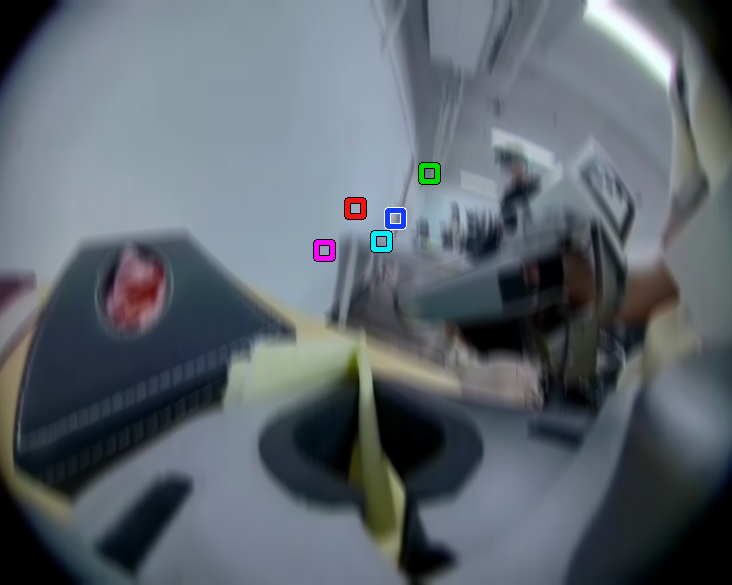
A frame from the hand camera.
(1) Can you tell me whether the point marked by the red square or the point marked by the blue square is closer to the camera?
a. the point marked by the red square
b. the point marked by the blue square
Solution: a. the point marked by the red square
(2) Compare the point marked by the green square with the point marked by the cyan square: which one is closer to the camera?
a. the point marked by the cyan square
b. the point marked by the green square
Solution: a. the point marked by the cyan square
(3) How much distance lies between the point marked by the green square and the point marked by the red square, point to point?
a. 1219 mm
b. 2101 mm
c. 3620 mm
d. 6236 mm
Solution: c. 3620 mm
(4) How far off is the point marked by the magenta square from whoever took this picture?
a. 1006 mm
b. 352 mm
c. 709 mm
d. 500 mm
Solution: a. 1006 mm
